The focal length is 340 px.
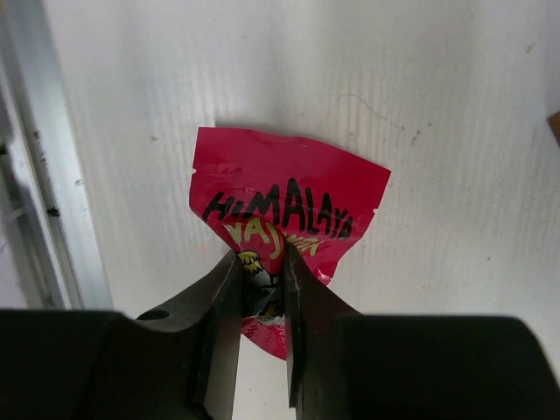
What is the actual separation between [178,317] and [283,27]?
0.399 ft

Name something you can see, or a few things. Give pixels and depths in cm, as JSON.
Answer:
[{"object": "crinkly red foil packet", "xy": [289, 187], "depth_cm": 13.6}]

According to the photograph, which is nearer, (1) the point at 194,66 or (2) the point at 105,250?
(1) the point at 194,66

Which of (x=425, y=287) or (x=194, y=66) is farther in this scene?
(x=425, y=287)

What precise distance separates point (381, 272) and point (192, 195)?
4.02 inches

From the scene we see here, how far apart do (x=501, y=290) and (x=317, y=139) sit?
124 millimetres

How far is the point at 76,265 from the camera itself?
0.594 feet

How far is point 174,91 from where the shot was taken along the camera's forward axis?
0.148m

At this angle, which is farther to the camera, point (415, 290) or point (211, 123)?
point (415, 290)

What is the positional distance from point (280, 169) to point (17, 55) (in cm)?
12.8

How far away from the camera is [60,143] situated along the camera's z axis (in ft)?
0.523

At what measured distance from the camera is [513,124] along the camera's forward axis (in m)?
0.150

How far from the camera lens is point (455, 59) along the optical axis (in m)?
0.142

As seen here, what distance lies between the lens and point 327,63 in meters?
0.144

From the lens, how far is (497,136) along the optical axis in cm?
15.2

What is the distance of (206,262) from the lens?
173mm

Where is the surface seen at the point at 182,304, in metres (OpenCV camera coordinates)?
(-0.024, 0.022, 0.083)

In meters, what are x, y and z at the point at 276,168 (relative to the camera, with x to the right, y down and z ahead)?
(-0.002, -0.018, 0.136)
